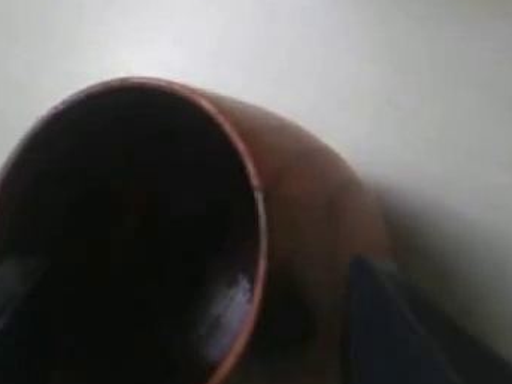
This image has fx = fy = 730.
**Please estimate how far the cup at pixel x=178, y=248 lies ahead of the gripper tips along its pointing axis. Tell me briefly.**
The cup at pixel x=178, y=248: 0.065 m.

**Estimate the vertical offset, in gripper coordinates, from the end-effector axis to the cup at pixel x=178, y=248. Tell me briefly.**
The gripper should go 0.028 m down.

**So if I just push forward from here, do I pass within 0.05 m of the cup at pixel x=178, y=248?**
Yep.

